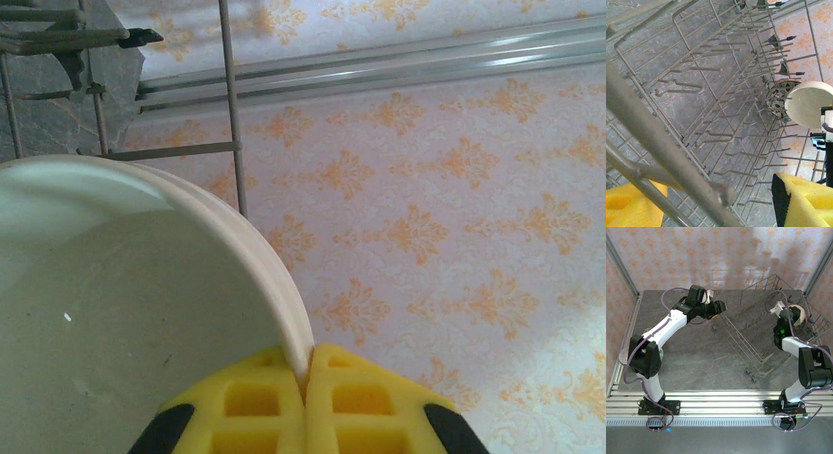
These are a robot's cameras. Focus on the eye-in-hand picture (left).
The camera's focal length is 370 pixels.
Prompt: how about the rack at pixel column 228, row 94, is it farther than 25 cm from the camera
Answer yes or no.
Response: Yes

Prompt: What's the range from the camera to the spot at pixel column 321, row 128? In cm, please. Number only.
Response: 41.6

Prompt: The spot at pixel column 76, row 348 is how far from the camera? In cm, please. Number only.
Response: 12.3

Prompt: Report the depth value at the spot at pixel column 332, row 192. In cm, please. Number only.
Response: 38.2

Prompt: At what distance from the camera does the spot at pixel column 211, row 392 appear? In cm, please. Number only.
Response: 6.7

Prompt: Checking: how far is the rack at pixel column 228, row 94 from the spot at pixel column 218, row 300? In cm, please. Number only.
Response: 36.4

